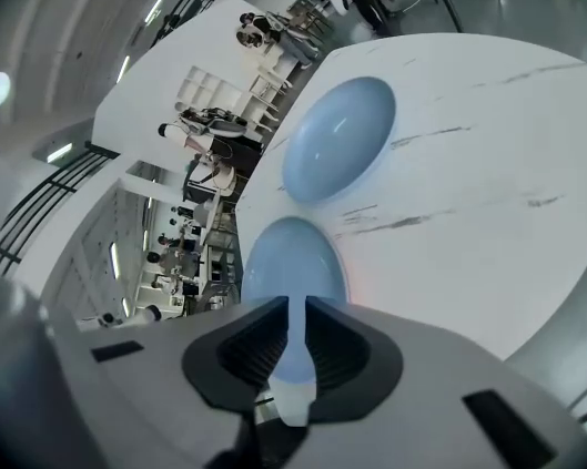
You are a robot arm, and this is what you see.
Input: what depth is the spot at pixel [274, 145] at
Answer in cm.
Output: The spot at pixel [274, 145] sits about 51.3cm away.
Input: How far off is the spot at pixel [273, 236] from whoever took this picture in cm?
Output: That's 32.3cm.
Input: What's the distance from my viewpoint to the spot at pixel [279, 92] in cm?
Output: About 283.9cm from the camera.
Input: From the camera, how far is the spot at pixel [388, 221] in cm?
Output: Depth: 18.8cm.
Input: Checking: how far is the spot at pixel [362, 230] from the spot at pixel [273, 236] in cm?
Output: Estimated: 16.9cm.
